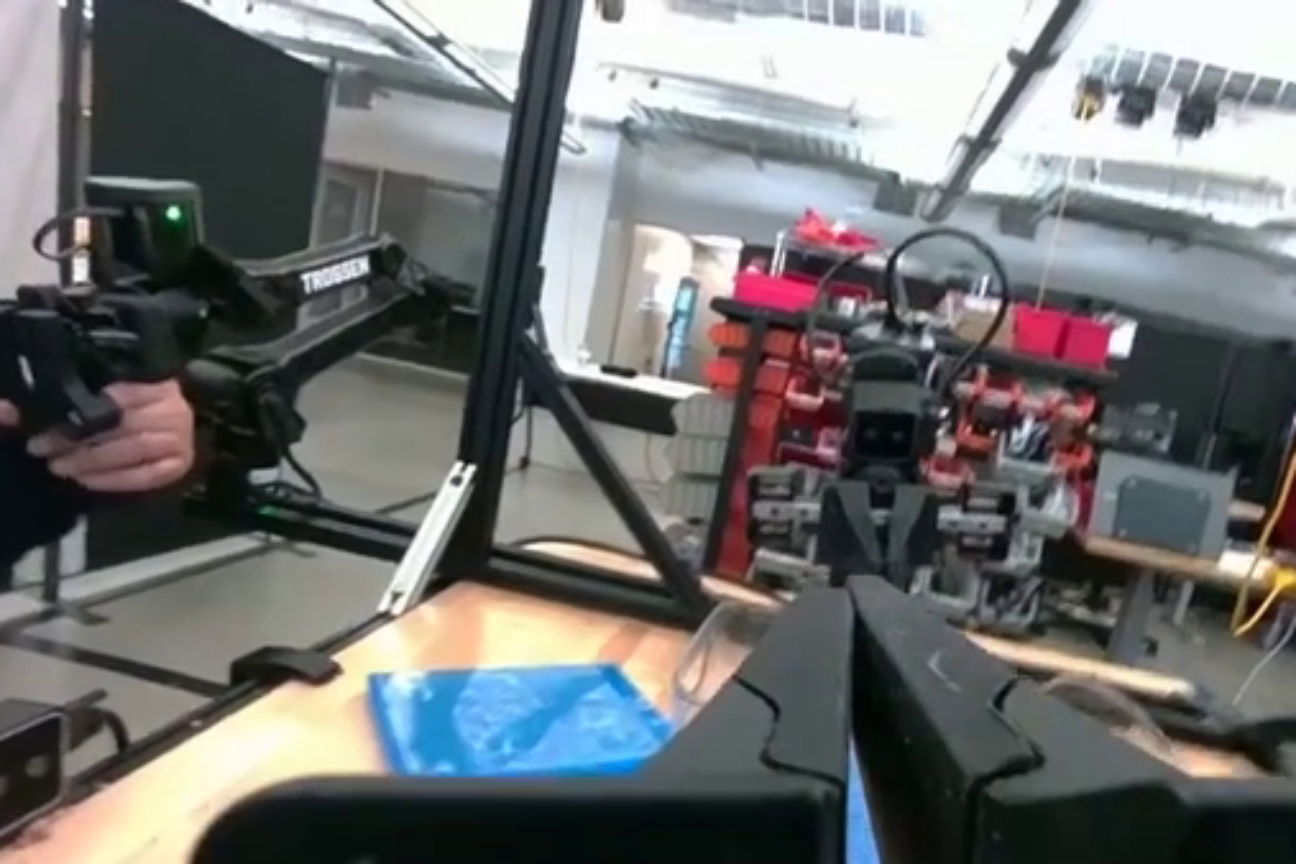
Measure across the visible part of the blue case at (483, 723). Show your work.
True size ≈ 17.1 cm
Endpoints: (378, 728), (664, 716)
Apparent size = √((664 - 378)² + (728 - 716)²) = 286 px
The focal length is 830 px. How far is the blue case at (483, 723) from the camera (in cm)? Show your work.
Depth = focal length × true size / apparent size = 830 × 17.1 / 286 = 49.6 cm
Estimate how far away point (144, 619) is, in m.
2.346
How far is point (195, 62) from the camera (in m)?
2.338
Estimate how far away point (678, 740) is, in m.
0.065
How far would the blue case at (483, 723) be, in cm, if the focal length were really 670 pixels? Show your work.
Depth = focal length × true size / apparent size = 670 × 17.1 / 286 = 40.1 cm
